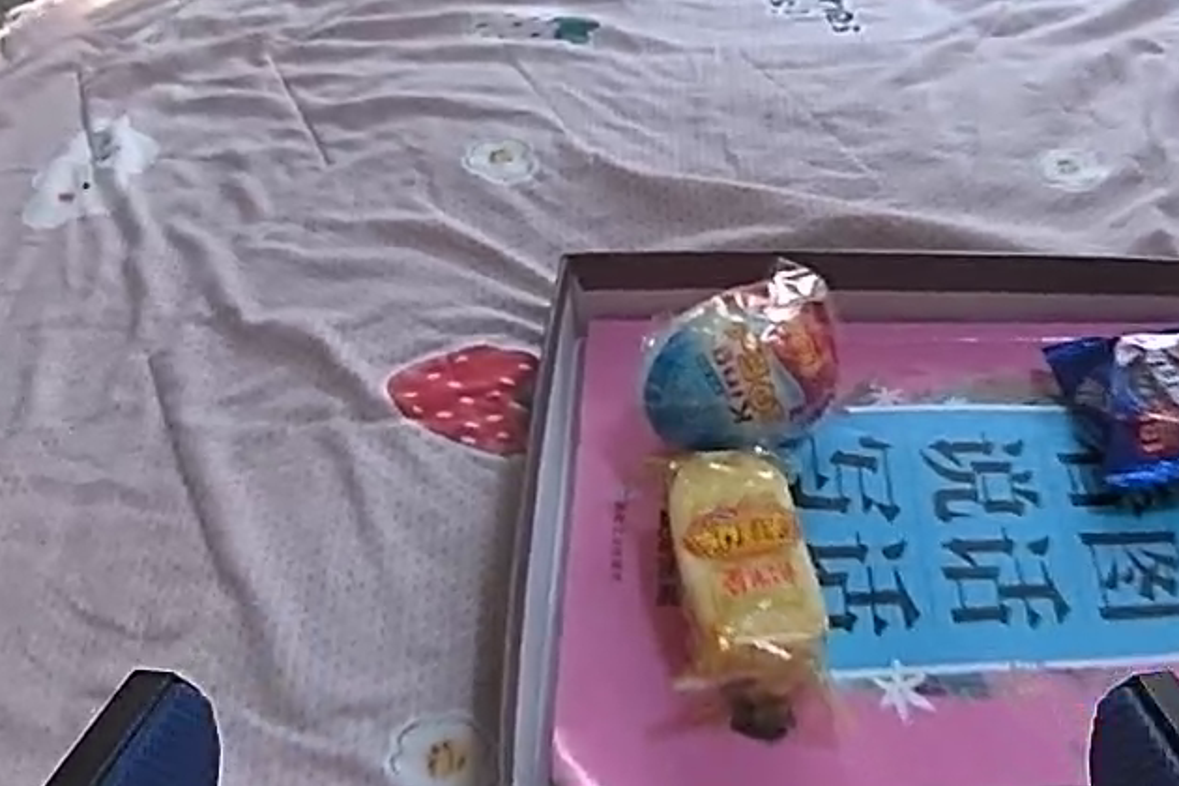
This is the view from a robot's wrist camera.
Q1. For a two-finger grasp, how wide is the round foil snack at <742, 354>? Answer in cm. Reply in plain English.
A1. For the round foil snack at <742, 354>, the width is 6.8 centimetres.

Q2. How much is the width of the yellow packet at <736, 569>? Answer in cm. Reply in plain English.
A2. The width across the yellow packet at <736, 569> works out to 4.1 centimetres.

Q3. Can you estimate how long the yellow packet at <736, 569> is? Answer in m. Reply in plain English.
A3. Tip to tip, the yellow packet at <736, 569> measures about 0.090 metres.

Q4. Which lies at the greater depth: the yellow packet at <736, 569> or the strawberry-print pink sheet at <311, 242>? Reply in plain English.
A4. Of the yellow packet at <736, 569> and the strawberry-print pink sheet at <311, 242>, the one with the larger depth is the strawberry-print pink sheet.

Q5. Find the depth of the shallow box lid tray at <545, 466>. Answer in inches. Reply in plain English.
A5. The distance from the camera to the shallow box lid tray at <545, 466> is 15.0 inches.

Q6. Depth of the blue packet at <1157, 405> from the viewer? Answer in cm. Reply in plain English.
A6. The z-distance from the camera to the blue packet at <1157, 405> is 38.6 centimetres.

